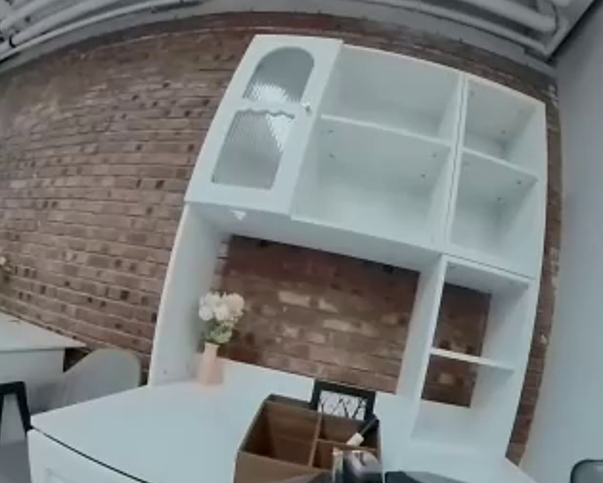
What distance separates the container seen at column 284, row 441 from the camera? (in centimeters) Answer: 38.9 cm from the camera.
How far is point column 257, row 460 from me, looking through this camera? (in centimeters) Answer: Close to 29.5 cm.
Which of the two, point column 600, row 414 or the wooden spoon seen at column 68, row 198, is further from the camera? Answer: I don't see any wooden spoon in this image.
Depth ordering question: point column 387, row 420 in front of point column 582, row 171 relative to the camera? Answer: Yes.
